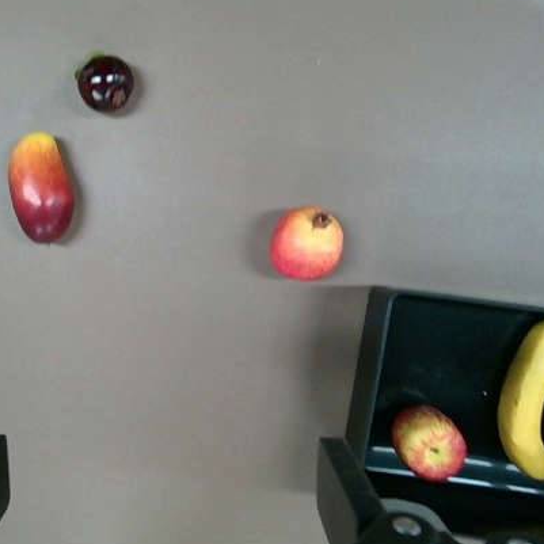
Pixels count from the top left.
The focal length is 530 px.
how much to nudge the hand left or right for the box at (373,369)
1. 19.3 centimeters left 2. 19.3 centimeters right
2
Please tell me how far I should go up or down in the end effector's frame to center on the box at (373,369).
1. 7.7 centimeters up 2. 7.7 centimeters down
2
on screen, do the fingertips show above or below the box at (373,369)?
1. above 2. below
2
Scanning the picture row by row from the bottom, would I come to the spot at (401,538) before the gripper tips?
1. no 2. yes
2
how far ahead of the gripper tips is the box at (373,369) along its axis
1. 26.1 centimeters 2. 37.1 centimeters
2
